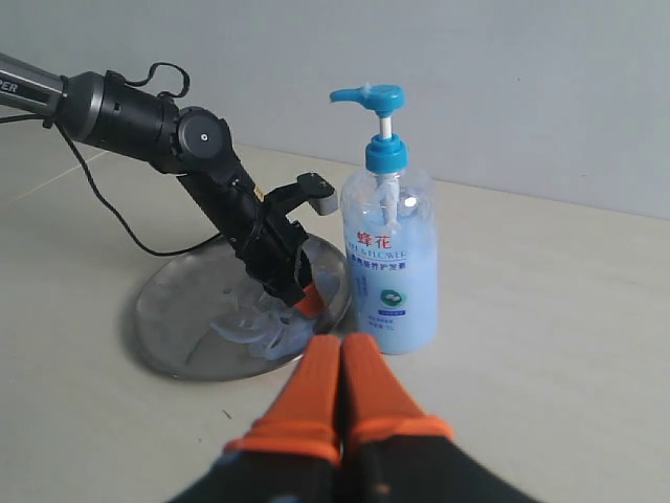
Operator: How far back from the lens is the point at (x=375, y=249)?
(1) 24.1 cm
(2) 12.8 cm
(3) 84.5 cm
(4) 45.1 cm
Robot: 4
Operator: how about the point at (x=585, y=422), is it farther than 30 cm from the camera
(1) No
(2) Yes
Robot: 2
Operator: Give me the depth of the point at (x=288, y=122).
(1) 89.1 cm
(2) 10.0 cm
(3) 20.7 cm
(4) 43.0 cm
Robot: 1
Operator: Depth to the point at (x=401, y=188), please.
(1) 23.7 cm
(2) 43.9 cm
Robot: 2
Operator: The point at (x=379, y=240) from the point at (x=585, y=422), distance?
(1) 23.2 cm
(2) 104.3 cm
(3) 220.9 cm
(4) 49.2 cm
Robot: 1
